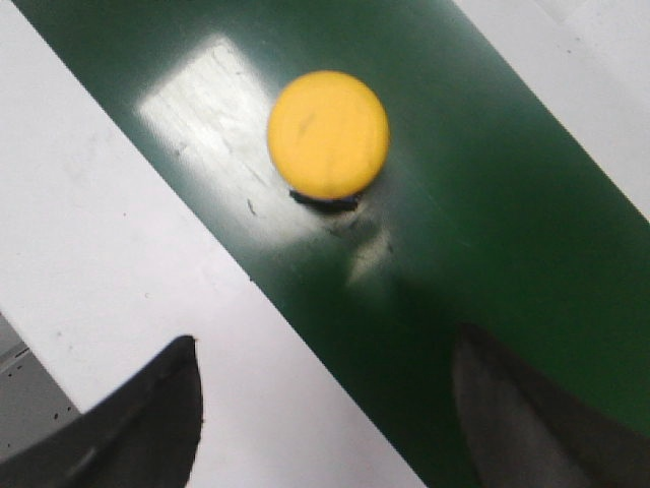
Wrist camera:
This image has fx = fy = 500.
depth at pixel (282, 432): 293 mm
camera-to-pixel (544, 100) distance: 287 mm
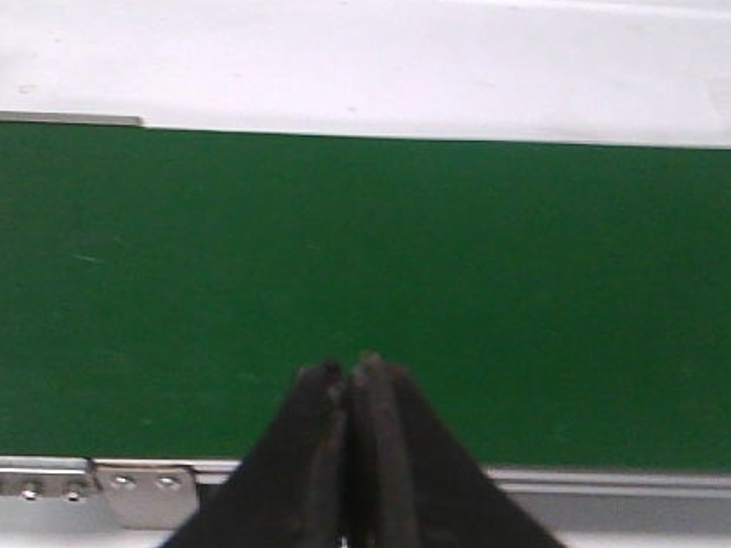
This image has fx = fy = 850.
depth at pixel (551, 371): 322 mm
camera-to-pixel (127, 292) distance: 326 mm
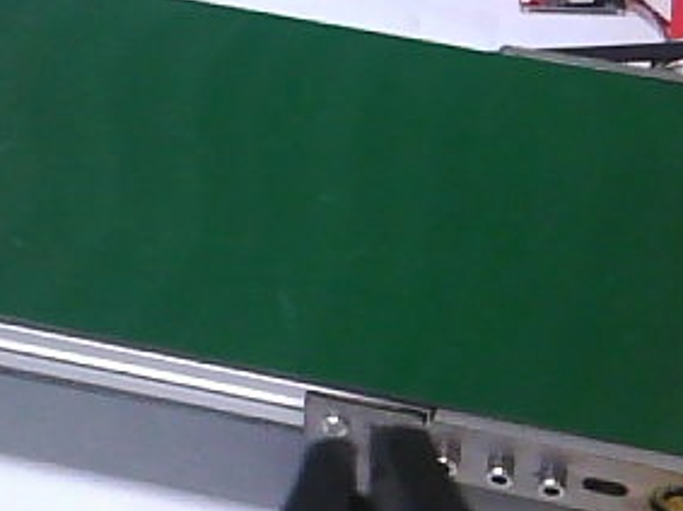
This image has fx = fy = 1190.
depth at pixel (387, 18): 528 mm
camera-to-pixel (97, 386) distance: 332 mm
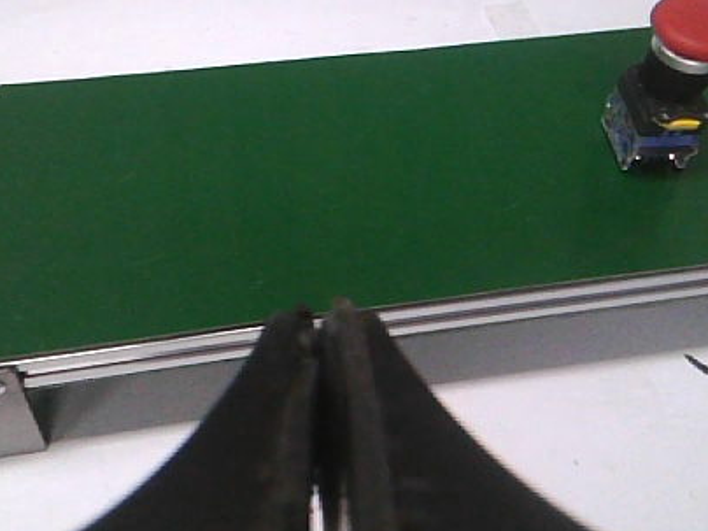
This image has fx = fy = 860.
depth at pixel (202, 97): 399 mm
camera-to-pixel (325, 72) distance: 414 mm
